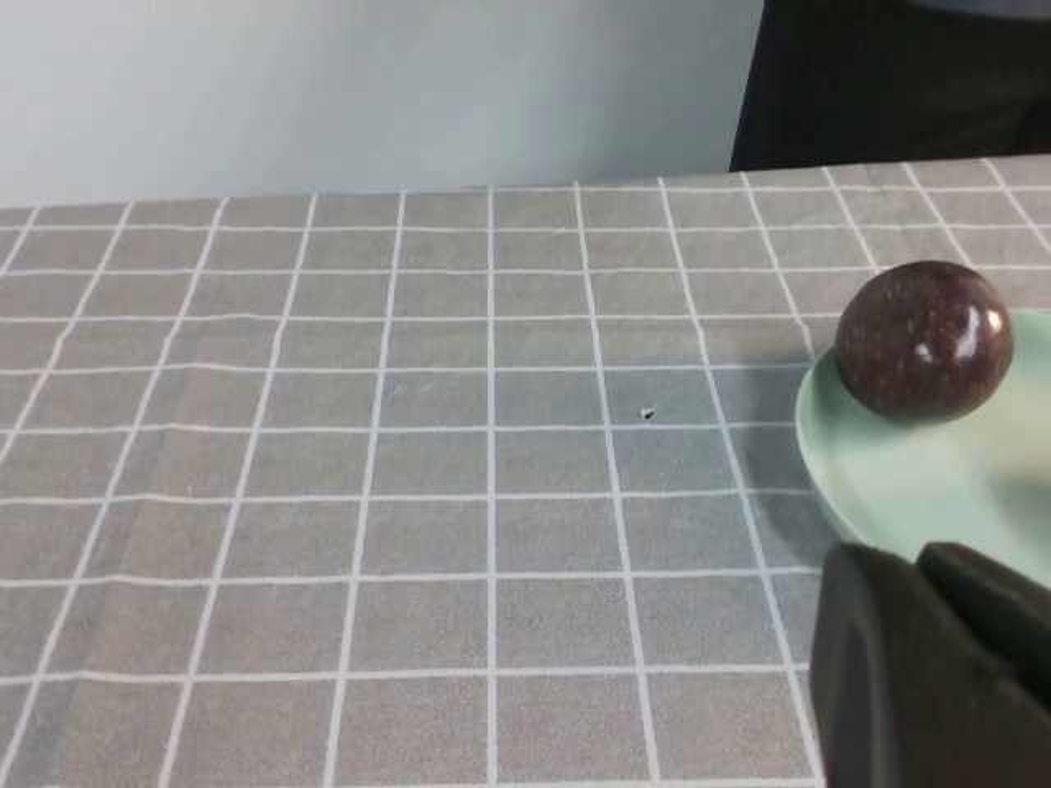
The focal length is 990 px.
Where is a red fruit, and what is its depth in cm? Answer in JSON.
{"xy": [922, 342], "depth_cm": 39.1}
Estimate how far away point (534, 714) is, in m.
0.321
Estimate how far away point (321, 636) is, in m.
0.343
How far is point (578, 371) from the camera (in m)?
0.452
